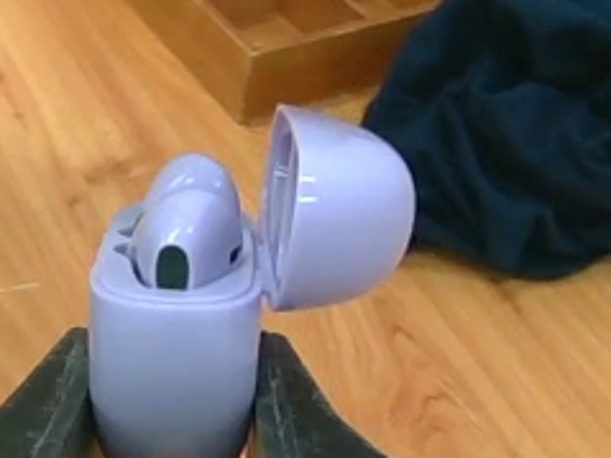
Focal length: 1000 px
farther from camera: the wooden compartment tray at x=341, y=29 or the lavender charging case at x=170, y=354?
The wooden compartment tray.
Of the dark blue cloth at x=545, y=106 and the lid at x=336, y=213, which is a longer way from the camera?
The dark blue cloth.
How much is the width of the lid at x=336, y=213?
About 1.9 centimetres.
